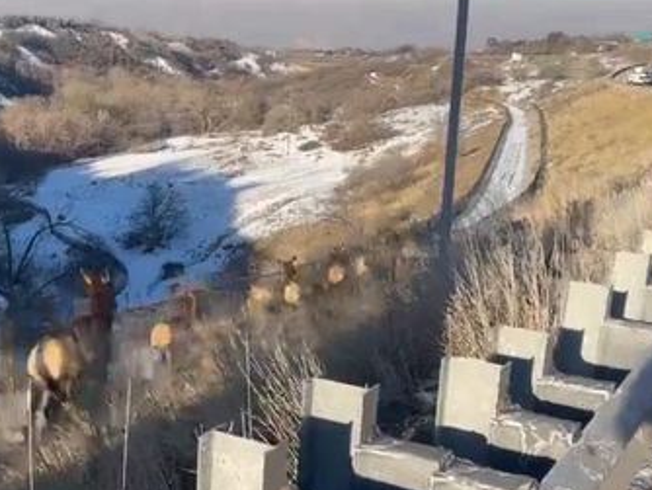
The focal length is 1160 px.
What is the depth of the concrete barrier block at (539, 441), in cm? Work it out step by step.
Opposite edges: (491, 425), (573, 444)
True size ≈ 30.7 cm
Apparent size = √((573 − 491)² + (444 − 425)²) = 84 px
Distance from the camera = focal length × true size / apparent size = 1160 × 30.7 / 84 = 424.0 cm
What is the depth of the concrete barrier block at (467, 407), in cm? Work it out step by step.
Opposite edges: (471, 357), (471, 458)
True size ≈ 38.6 cm
Apparent size = 458 − 357 = 101 px
Distance from the camera = focal length × true size / apparent size = 1160 × 38.6 / 101 = 443.3 cm
